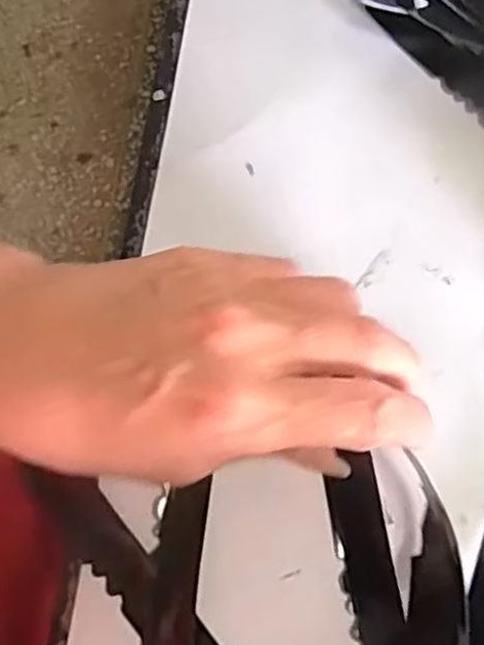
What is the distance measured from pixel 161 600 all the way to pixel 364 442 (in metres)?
0.098

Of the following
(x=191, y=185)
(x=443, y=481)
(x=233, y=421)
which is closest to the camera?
(x=233, y=421)

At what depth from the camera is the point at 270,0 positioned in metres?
0.304

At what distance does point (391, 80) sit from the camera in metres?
0.287

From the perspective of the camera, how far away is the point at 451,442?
0.856ft

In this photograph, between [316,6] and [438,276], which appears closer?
[438,276]

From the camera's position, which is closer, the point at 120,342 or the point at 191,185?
the point at 120,342

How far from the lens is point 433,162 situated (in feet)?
0.913

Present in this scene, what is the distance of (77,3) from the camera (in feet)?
3.989

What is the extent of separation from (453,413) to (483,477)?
0.079ft

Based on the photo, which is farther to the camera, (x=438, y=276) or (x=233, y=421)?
(x=438, y=276)

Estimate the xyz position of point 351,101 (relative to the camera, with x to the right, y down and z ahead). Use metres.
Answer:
(0.047, -0.095, 0.286)

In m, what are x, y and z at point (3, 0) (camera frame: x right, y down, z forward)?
(-0.440, -0.597, 1.264)

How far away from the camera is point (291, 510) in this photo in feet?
0.856

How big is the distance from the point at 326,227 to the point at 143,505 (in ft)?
0.400

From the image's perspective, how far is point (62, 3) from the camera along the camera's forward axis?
1222mm

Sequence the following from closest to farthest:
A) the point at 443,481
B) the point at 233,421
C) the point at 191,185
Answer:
1. the point at 233,421
2. the point at 443,481
3. the point at 191,185

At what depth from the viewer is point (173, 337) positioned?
201 mm

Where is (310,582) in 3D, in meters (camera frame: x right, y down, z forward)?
(0.025, 0.086, 0.256)

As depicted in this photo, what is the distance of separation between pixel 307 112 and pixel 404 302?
0.091m

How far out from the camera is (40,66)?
1.209 metres

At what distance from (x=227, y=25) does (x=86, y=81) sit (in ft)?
3.126

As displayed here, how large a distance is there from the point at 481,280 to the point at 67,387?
6.29 inches
